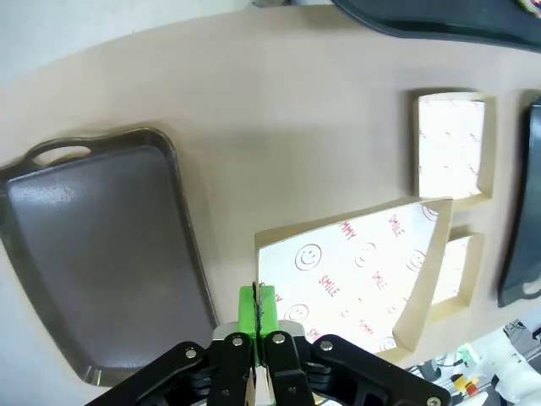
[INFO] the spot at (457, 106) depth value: 32.7 cm
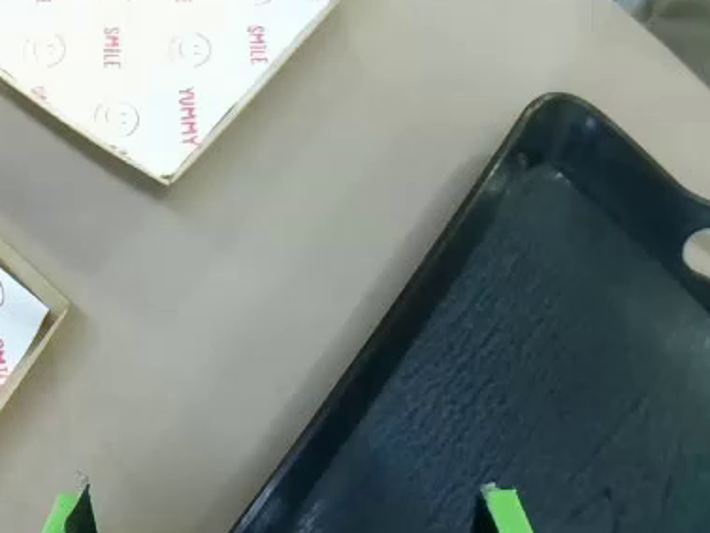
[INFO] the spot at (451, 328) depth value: 26.7 cm
